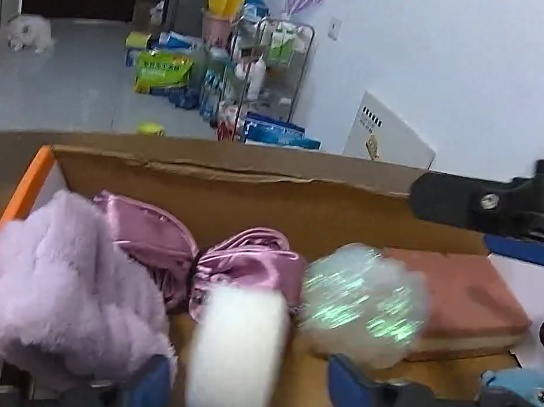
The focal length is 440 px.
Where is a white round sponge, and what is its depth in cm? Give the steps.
Pixel: (237, 345)
Opposite edges: (191, 344), (280, 365)
Size in the image = sqrt((280 - 191)**2 + (365 - 344)**2) = 91 px
True size ~ 3.4 cm
Distance = focal length * true size / size in the image = 440 * 3.4 / 91 = 16.4 cm
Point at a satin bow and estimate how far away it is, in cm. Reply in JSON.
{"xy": [257, 257], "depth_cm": 22.3}
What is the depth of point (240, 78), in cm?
189.3
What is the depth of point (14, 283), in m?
0.122
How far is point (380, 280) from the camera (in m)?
0.217
